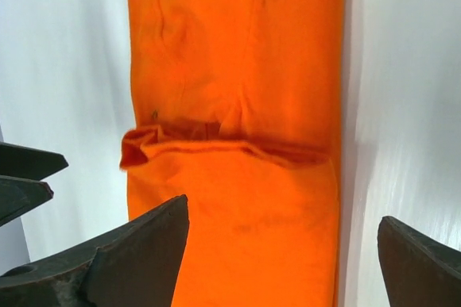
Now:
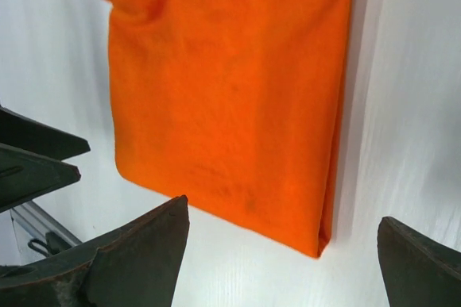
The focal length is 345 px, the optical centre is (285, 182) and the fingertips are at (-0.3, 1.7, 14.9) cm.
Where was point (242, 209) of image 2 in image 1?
out of view
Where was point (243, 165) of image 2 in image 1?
out of view
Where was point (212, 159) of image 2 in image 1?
[227, 303]
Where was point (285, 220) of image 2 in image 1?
out of view
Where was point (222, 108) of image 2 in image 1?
[234, 260]
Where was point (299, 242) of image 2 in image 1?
out of view
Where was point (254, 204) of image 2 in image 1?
out of view
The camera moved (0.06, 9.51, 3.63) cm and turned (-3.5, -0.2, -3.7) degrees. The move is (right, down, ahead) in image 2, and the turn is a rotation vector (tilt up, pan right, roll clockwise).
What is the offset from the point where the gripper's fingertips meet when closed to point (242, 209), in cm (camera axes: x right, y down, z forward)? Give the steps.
Same point in image 1: out of view, so can't triangulate
Estimated depth ≈ 24.5 cm
Right of the camera = (x - centre x) * depth / focal length = (242 - 285) * 24.5 / 345 = -3.1 cm
Down from the camera = (y - centre y) * depth / focal length = (209 - 182) * 24.5 / 345 = 1.9 cm
From the fingertips = (right, down, depth) - fingertips = (-3.1, 1.9, 24.5) - (-0.3, 1.7, 14.9) = (-2.8, 0.2, 9.6) cm
Between the fingers? no
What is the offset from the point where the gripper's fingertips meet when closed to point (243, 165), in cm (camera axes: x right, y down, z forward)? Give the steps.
Same point in image 1: out of view, so can't triangulate
Estimated depth ≈ 23.6 cm
Right of the camera = (x - centre x) * depth / focal length = (243 - 285) * 23.6 / 345 = -2.9 cm
Down from the camera = (y - centre y) * depth / focal length = (165 - 182) * 23.6 / 345 = -1.2 cm
From the fingertips = (right, down, depth) - fingertips = (-2.9, -1.2, 23.6) - (-0.3, 1.7, 14.9) = (-2.6, -2.9, 8.7) cm
Between the fingers? no
